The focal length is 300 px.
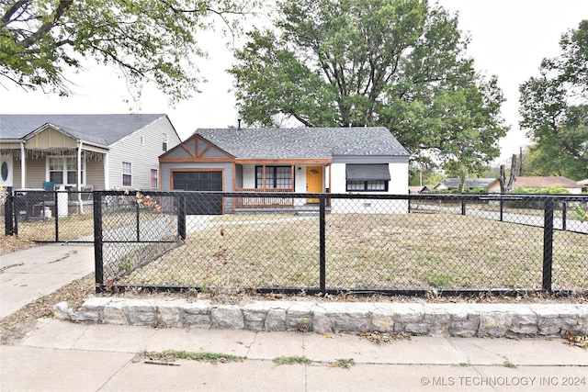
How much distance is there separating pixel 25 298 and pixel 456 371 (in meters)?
4.27

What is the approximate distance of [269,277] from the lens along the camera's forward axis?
12.0ft

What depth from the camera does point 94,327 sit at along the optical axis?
2.70m

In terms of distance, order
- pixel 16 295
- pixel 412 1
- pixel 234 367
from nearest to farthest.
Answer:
pixel 234 367
pixel 16 295
pixel 412 1

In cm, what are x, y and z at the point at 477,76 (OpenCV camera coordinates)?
(1423, -927, 2334)

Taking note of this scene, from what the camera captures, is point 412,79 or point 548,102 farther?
point 548,102

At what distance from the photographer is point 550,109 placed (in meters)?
26.4

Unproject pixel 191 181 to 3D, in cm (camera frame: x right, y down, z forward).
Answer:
(-491, -70, 1441)

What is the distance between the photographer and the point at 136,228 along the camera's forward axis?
510cm

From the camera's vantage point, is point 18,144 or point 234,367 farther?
point 18,144

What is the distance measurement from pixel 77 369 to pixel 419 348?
8.32 feet

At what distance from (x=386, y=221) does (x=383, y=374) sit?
8201mm

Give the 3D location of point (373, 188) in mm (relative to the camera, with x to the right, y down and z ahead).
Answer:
(3959, -366, 14984)

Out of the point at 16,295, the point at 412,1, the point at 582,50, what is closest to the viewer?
the point at 16,295

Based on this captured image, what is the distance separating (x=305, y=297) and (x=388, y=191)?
1269 centimetres

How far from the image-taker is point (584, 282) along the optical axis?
3.50m

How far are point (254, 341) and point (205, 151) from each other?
12.7 metres

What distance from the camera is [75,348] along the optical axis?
2379 mm

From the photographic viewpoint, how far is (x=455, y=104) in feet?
63.4

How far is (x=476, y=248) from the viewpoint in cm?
548

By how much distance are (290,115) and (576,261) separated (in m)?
20.6

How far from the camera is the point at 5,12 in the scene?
827cm

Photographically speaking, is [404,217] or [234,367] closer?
[234,367]
